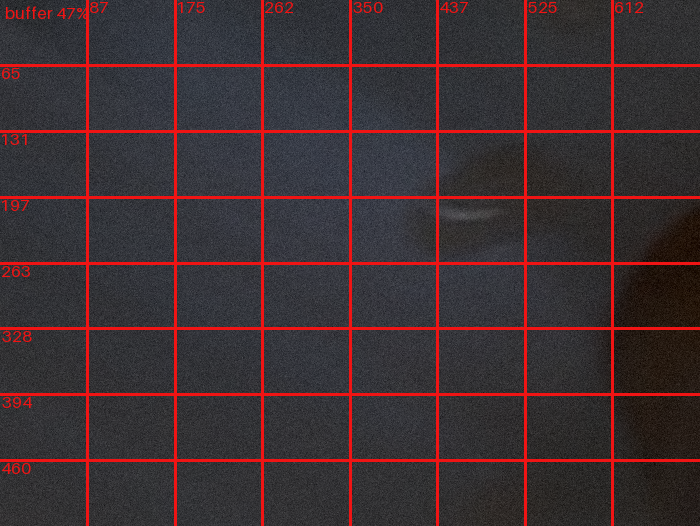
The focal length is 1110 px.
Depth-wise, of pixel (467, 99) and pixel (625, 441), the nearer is pixel (467, 99).
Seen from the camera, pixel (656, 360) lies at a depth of 14 cm.
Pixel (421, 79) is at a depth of 14 cm.
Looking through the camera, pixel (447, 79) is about 14 cm away.
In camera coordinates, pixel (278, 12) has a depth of 13 cm.
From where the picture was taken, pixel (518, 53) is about 13 cm away.
